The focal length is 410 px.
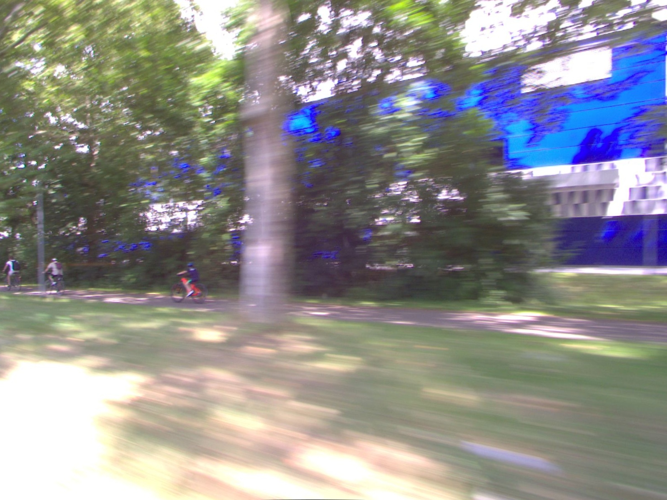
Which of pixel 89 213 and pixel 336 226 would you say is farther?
pixel 89 213

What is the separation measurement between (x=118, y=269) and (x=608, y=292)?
2629 cm

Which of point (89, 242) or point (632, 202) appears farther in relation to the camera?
point (89, 242)

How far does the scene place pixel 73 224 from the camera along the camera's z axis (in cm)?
2850

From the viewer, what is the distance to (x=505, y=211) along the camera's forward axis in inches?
545

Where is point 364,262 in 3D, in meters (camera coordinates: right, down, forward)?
(1.20, 0.46, 16.14)

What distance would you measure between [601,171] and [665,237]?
5.43m

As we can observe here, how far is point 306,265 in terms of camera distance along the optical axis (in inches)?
688

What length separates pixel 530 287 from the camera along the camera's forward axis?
17.2 metres

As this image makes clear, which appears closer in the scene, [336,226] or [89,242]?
[336,226]

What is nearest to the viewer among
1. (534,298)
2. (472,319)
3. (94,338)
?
(94,338)

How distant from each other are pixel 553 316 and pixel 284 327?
28.5 ft

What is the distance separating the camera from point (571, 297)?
18.6 metres

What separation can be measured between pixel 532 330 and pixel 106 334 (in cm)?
848

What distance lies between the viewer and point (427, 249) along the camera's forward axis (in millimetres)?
14832

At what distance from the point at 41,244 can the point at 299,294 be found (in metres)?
18.4

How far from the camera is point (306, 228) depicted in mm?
16417

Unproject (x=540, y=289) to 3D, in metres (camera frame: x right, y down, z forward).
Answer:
(8.73, 1.61, 17.77)

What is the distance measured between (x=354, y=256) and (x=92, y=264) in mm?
19145

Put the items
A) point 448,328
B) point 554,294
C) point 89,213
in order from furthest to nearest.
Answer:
point 89,213
point 554,294
point 448,328

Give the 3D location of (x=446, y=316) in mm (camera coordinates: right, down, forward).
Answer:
(3124, 1789, 11516)

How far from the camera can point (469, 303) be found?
1445cm

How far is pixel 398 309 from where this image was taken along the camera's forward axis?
1339 centimetres
